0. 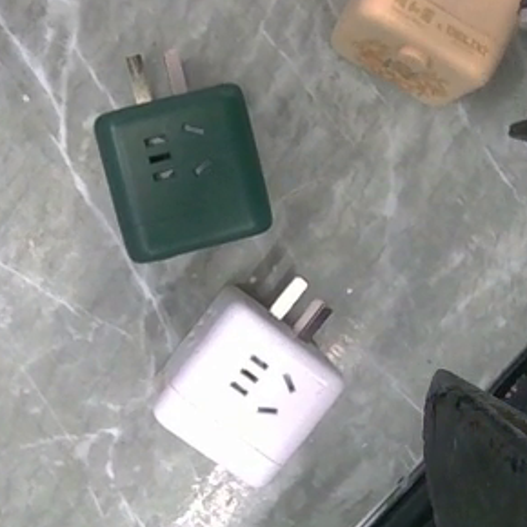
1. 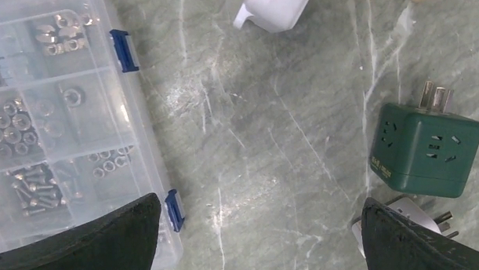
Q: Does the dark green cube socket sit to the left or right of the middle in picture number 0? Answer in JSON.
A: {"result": "left"}
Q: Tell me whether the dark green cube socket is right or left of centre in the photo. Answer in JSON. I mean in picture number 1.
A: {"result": "right"}
